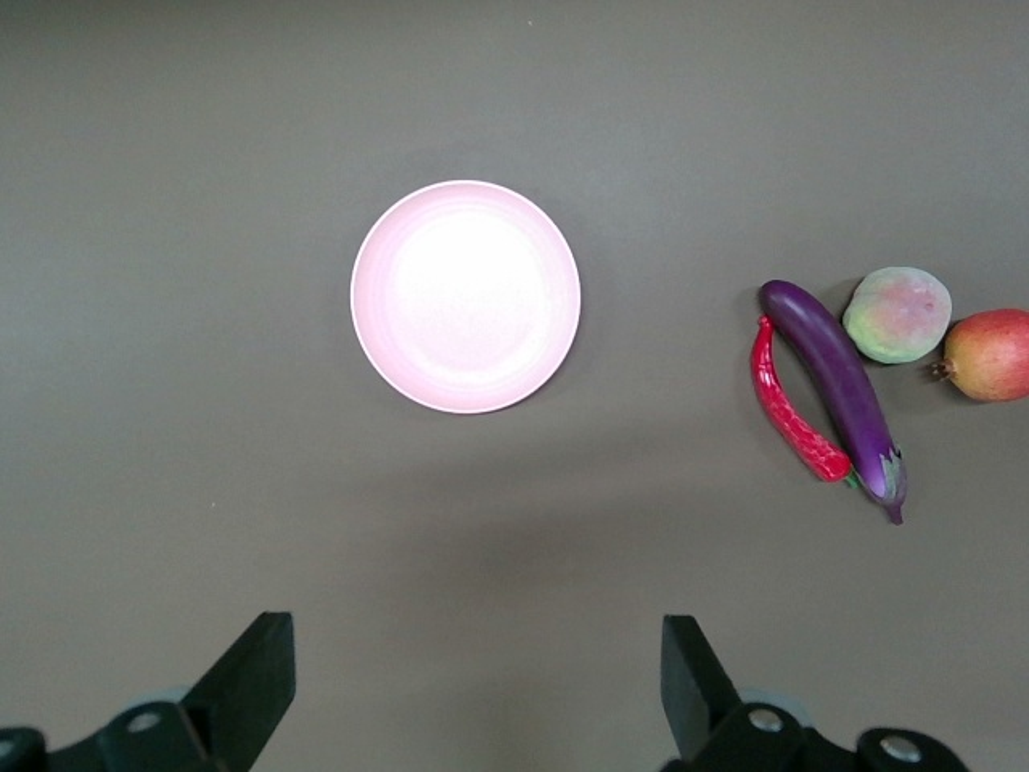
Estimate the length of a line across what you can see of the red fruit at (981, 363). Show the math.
Actual span ~ 7.2 cm
Edge pixels: (981, 312), (981, 399)
Span in pixels = 399 - 312 = 87 px
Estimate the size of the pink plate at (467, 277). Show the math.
Actual span ~ 19.7 cm
Edge pixels: (465, 180), (465, 412)
Span in pixels = 412 - 180 = 232 px
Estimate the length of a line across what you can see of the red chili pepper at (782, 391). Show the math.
Actual span ~ 14.1 cm
Edge pixels: (754, 342), (833, 481)
Span in pixels = sqrt((833 - 754)**2 + (481 - 342)**2) = 160 px
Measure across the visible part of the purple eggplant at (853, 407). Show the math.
Actual span ~ 21.9 cm
Edge pixels: (781, 280), (904, 497)
Span in pixels = sqrt((904 - 781)**2 + (497 - 280)**2) = 249 px
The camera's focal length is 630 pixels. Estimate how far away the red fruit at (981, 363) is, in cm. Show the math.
Distance = focal length * actual span / span in pixels = 630 * 7.2 / 87 = 52.1 cm
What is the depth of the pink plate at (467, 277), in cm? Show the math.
Distance = focal length * actual span / span in pixels = 630 * 19.7 / 232 = 53.5 cm
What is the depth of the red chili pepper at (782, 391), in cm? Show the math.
Distance = focal length * actual span / span in pixels = 630 * 14.1 / 160 = 55.5 cm
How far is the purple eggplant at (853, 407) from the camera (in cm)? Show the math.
Distance = focal length * actual span / span in pixels = 630 * 21.9 / 249 = 55.4 cm
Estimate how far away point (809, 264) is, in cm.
54.2
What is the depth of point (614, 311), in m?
0.551
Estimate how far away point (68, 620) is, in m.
0.606
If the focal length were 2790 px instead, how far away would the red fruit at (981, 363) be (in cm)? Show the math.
Distance = focal length * actual span / span in pixels = 2790 * 7.2 / 87 = 230.9 cm
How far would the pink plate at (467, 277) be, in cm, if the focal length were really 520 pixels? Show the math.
Distance = focal length * actual span / span in pixels = 520 * 19.7 / 232 = 44.2 cm
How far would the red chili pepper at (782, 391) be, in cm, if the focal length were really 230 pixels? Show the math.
Distance = focal length * actual span / span in pixels = 230 * 14.1 / 160 = 20.3 cm
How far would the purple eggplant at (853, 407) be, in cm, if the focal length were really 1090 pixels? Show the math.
Distance = focal length * actual span / span in pixels = 1090 * 21.9 / 249 = 95.9 cm
